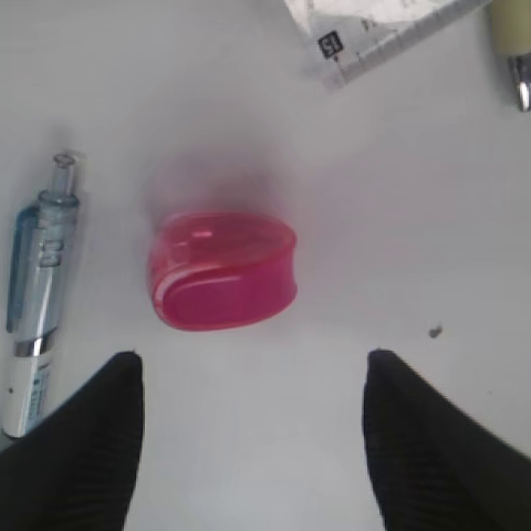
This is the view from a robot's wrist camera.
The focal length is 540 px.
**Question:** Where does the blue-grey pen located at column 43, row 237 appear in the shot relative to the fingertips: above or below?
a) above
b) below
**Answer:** a

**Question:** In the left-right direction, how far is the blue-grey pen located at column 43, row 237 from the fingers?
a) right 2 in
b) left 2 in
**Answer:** b

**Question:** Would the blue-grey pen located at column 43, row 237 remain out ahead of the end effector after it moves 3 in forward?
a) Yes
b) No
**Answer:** b

